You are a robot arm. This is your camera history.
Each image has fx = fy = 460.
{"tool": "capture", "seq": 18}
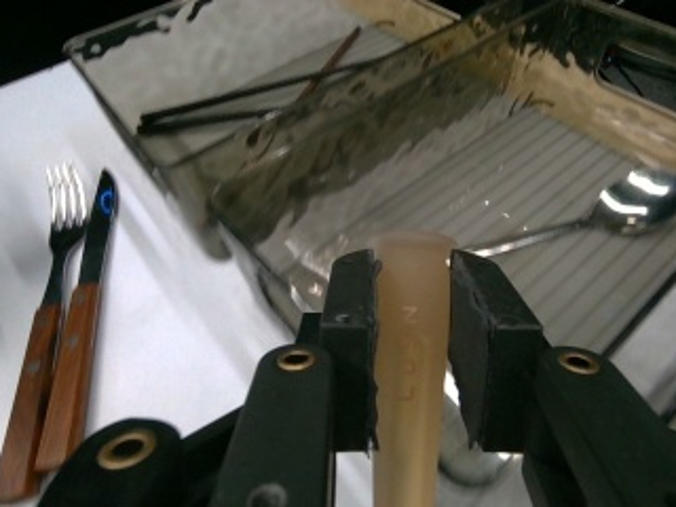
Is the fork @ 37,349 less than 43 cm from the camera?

Yes.

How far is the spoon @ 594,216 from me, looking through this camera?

Approx. 25.9 cm.

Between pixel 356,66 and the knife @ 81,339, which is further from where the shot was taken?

Pixel 356,66.

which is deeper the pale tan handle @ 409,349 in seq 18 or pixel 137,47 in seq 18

Pixel 137,47 in seq 18.

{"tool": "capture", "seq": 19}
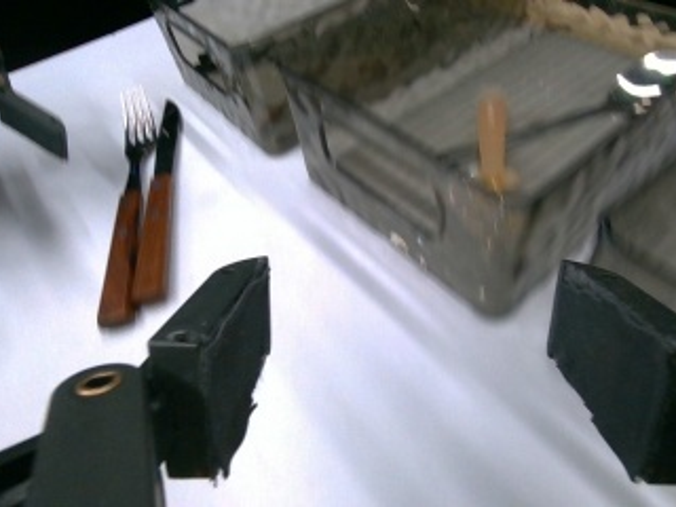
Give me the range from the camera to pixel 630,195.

Approx. 22.5 cm.

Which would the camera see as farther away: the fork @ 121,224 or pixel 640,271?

The fork @ 121,224.

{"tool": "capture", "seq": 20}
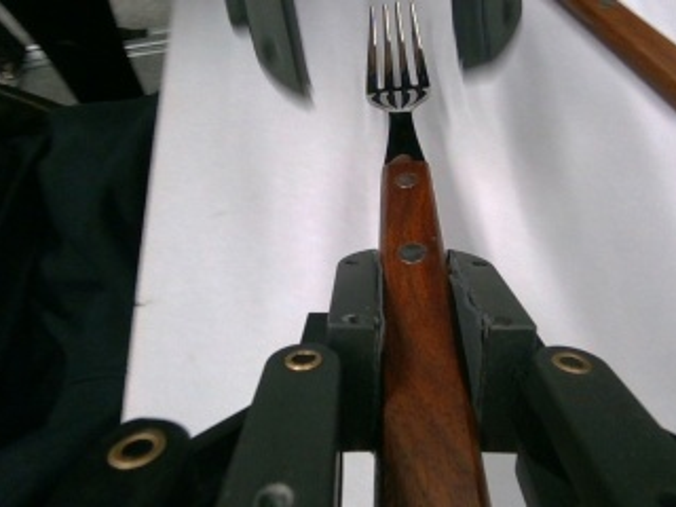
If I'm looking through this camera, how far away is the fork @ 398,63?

Approx. 14.2 cm.

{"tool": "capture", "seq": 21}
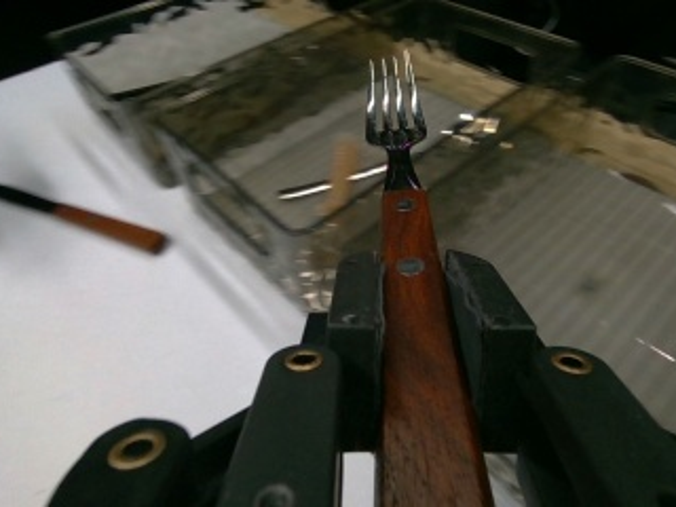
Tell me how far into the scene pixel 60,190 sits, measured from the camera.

Approx. 37.9 cm.

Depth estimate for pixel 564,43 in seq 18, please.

Approx. 29.2 cm.

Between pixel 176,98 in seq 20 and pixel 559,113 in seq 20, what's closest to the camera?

Pixel 559,113 in seq 20.

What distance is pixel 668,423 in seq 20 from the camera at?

Approx. 13.2 cm.

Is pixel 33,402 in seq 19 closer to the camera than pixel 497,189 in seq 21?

Yes.

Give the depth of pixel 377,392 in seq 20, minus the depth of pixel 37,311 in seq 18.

-18.2 cm.

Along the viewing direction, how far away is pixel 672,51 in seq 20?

Approx. 17.5 cm.

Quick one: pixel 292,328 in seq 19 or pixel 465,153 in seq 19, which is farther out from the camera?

Pixel 465,153 in seq 19.

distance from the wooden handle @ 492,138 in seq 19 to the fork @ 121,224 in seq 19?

Approx. 22.4 cm.

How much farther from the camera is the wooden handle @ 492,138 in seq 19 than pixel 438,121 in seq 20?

7.8 cm.

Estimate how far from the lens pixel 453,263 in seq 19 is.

Approx. 20.0 cm.

